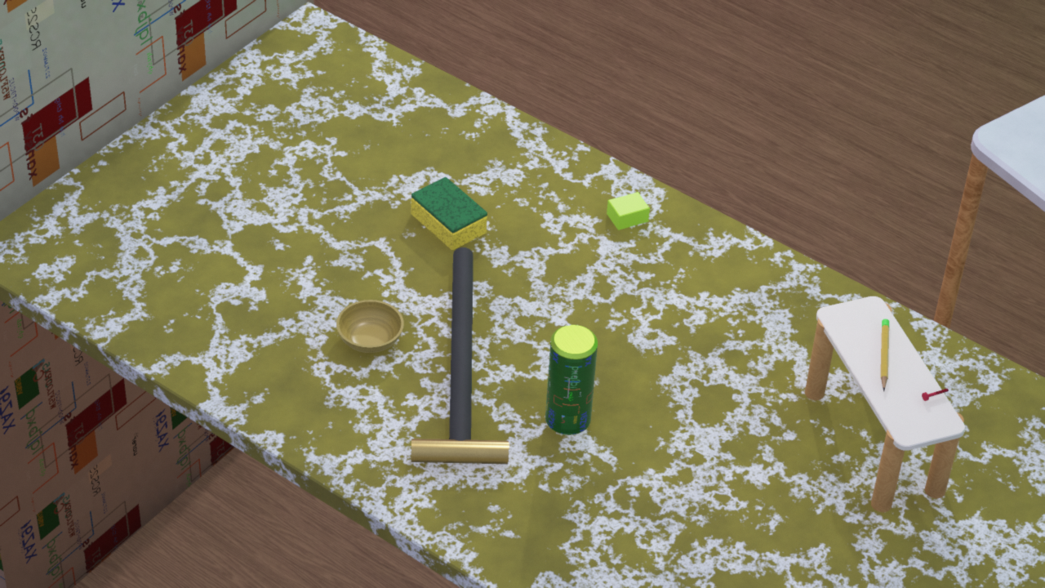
Input: how far away is the hammer at [460, 384] from the camera in this shot
Answer in m. Leave out the unit.
Output: 2.67
Input: Is it the sponge at [449, 213] or the surface at [1044, 100] that's farther from the camera?
Output: surface at [1044, 100]
Input: Given the can at [571, 380] and the surface at [664, 173], return the one farther from the camera.
Output: surface at [664, 173]
Input: What depth does the camera see the surface at [549, 420] at in m? Leave out the unit.
Output: 2.64
